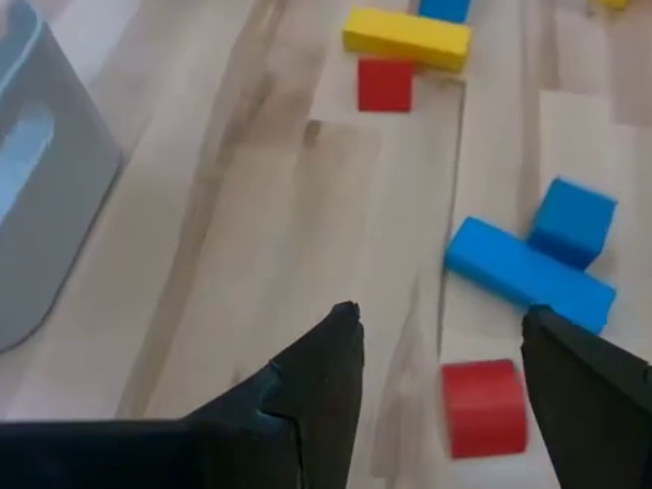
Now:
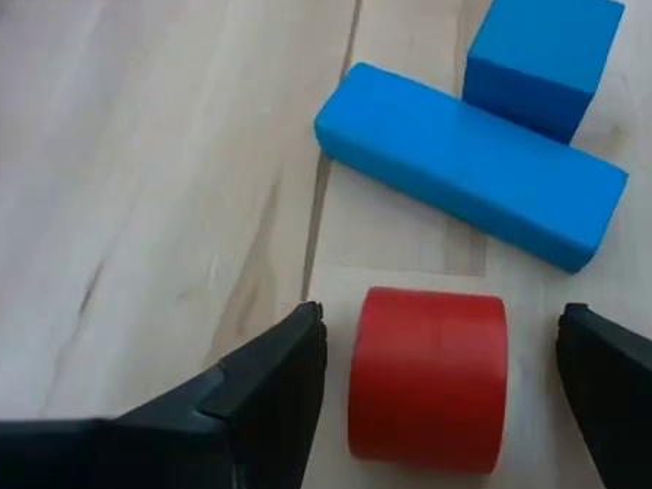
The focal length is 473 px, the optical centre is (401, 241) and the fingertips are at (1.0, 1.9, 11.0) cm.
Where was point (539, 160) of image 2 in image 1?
[568, 281]
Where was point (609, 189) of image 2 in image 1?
[605, 298]
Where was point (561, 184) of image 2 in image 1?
[580, 295]
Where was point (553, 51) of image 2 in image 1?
[580, 226]
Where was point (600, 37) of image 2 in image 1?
[604, 219]
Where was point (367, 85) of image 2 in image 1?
[475, 229]
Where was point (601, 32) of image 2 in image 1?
[604, 216]
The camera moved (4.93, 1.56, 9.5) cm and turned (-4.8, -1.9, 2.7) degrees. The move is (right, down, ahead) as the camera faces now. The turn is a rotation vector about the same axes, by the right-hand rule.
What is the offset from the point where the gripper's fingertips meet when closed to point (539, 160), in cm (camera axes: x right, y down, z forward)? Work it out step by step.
Same point in image 1: (568, 281)
Lens distortion: small
Without the rotation = (568, 281) rotated by (4.8, 1.9, -2.7) degrees = (586, 233)
Shift in y = 233 - 160 = 73 px
Pixels from centre = 233 - 241 = -8 px
Depth = (focal length × move down - pixels from centre × move ahead) / shift = (473 × 1.56 - (-8) × 9.5) / 73 = (737.88 - (-76)) / 73 = 813.88 / 73 = 11.1 cm
Right of the camera = (x - centre x) × depth / focal length = (539 - 401) × 11.1 / 473 = 3.2 cm
Down from the camera = (y - centre y) × depth / focal length = (160 - 241) × 11.1 / 473 = -1.9 cm
From the fingertips = (right, down, depth) - fingertips = (3.2, -1.9, 11.1) - (1.0, 1.9, 11.0) = (2.2, -3.8, 0.1) cm
If I closed now, would that point be between the fingertips? no
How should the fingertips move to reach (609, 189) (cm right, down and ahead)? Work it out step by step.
Same point in image 1: (605, 298)
Lens distortion: small
Without the rotation = (605, 298) rotated by (4.8, 1.9, -2.7) degrees = (624, 249)
Shift in y = 249 - 189 = 60 px
Pixels from centre = 249 - 241 = 8 px
Depth = (focal length × move down - pixels from centre × move ahead) / shift = (473 × 1.56 - 8 × 9.5) / 60 = (737.88 - 76) / 60 = 661.88 / 60 = 11.0 cm
Right of the camera = (x - centre x) × depth / focal length = (609 - 401) × 11.0 / 473 = 4.8 cm
Down from the camera = (y - centre y) × depth / focal length = (189 - 241) × 11.0 / 473 = -1.2 cm
From the fingertips = (right, down, depth) - fingertips = (4.8, -1.2, 11.0) - (1.0, 1.9, 11.0) = (3.8, -3.1, 0.0) cm
If I closed now, would that point be between the fingertips? no
